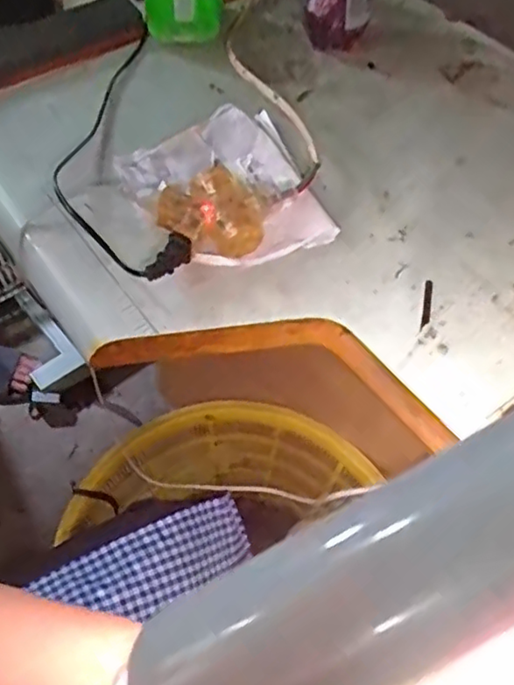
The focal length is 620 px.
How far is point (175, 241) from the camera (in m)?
0.52
